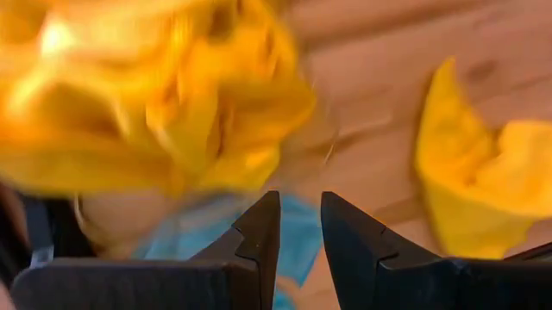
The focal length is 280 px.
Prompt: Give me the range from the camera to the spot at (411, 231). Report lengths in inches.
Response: 13.5

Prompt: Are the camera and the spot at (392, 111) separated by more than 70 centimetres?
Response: Nope.

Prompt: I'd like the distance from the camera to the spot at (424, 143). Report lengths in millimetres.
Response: 299

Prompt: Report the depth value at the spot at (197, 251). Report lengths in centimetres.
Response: 30.1

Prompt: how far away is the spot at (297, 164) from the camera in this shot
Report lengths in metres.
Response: 0.297

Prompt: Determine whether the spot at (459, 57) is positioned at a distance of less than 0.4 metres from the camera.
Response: Yep.

